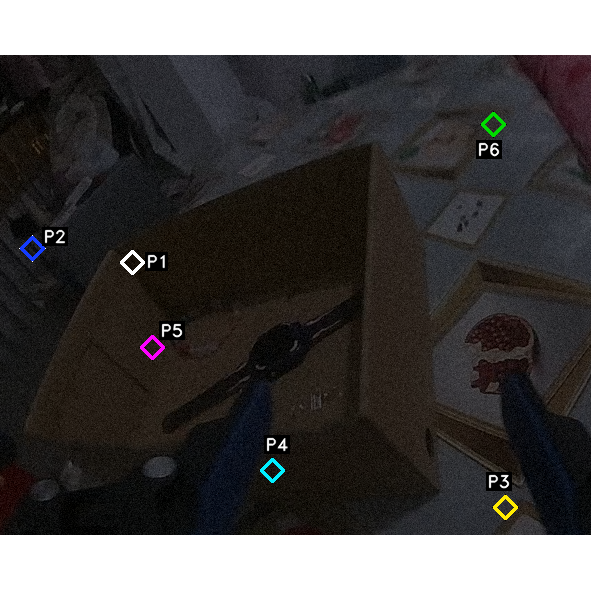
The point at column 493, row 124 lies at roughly 403 millimeters from the camera.
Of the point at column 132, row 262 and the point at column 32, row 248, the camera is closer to the point at column 132, row 262.
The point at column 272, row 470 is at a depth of 217 millimeters.
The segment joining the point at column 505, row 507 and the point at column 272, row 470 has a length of 127 millimeters.
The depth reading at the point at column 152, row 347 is 449 millimeters.
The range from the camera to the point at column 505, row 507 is 191 millimeters.
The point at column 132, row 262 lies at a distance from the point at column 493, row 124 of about 419 millimeters.
